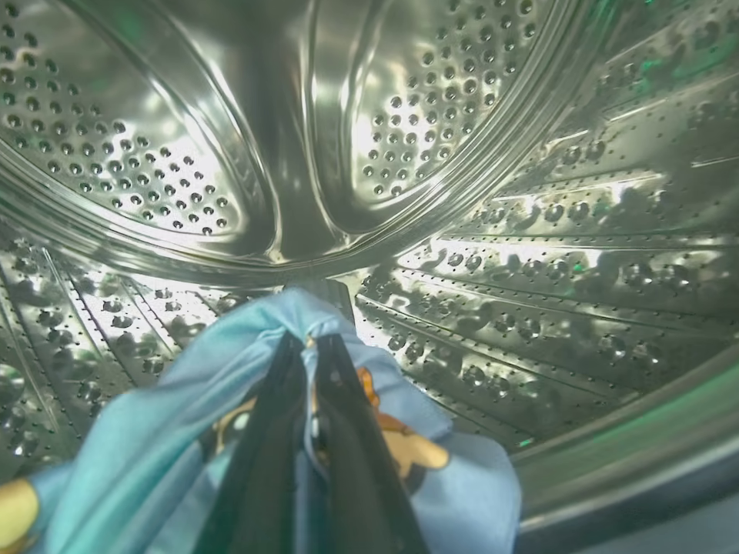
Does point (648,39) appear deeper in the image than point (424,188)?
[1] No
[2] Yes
[1] No
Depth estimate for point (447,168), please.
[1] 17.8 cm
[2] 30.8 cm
[2] 30.8 cm
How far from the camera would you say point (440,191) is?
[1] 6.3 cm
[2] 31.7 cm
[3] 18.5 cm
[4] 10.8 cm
[2] 31.7 cm
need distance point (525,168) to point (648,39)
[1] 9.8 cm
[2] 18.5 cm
[1] 9.8 cm
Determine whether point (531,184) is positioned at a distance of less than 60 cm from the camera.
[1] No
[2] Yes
[2] Yes
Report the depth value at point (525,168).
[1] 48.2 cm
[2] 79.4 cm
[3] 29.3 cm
[3] 29.3 cm
